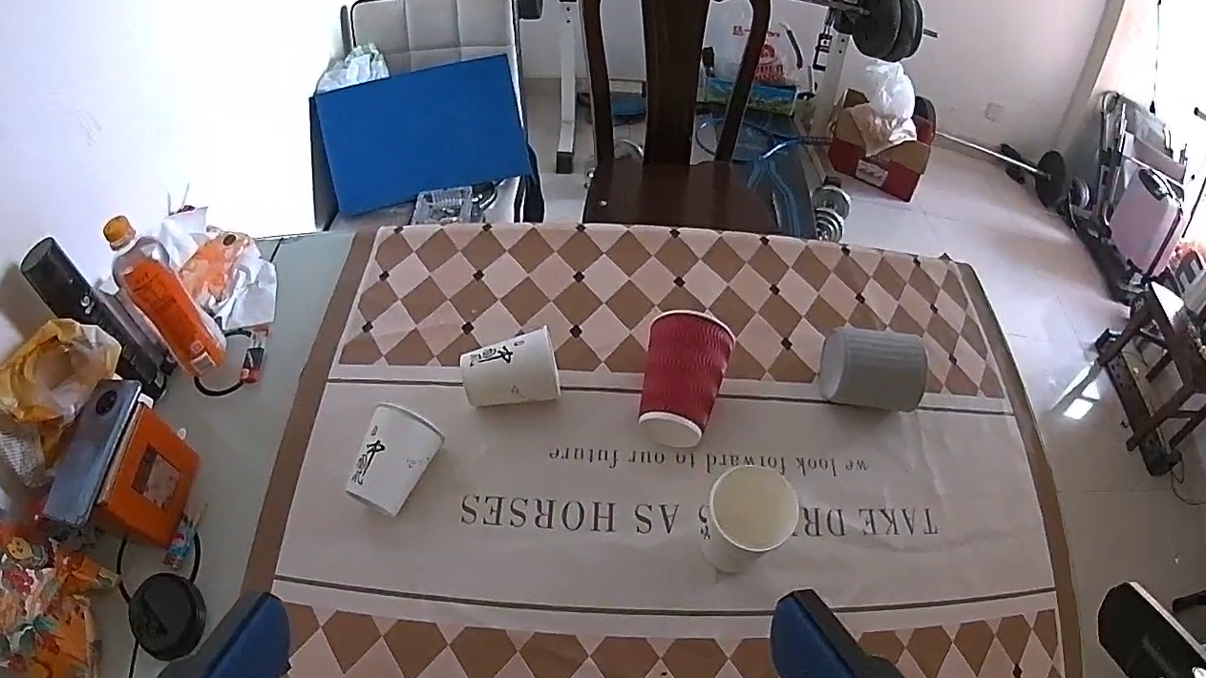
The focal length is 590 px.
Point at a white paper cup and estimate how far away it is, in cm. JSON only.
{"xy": [397, 449], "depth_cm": 52.3}
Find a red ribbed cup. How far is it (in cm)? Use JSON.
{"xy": [689, 346], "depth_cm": 53.9}
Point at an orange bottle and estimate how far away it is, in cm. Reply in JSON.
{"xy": [142, 272], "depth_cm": 50.6}
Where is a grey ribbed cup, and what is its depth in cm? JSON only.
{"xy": [864, 367], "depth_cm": 52.2}
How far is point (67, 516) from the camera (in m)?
0.422
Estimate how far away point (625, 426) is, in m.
0.589
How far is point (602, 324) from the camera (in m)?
0.657
